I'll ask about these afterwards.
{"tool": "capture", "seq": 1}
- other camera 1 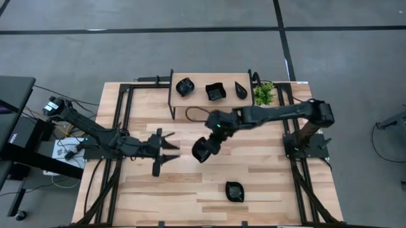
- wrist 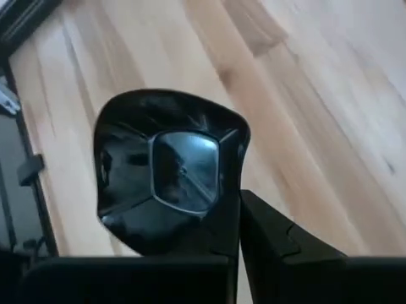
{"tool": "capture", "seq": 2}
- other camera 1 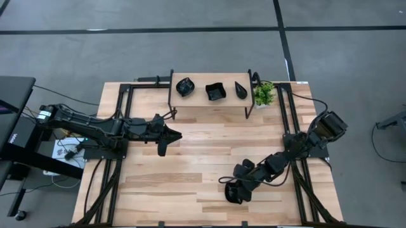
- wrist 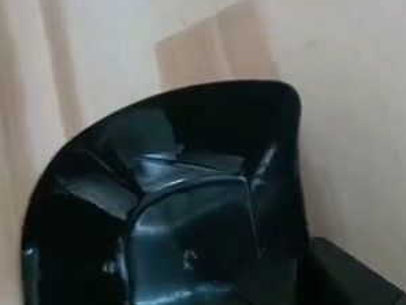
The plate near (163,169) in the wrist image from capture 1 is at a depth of 13.7 cm.
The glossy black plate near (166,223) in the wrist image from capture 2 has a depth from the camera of 11.8 cm.
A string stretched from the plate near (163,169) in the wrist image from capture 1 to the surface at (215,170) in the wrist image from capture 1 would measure 2.8 cm.
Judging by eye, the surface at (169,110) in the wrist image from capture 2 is 12.2 cm from the camera.
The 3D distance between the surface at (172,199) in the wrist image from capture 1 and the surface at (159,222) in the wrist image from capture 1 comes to 1.4 cm.
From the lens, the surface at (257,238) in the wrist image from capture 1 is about 7.6 cm away.
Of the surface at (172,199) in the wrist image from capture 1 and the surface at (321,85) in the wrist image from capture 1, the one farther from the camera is the surface at (321,85) in the wrist image from capture 1.
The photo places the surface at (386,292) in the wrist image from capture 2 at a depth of 7.2 cm.
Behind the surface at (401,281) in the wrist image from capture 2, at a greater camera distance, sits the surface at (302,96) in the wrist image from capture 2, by 2.1 cm.
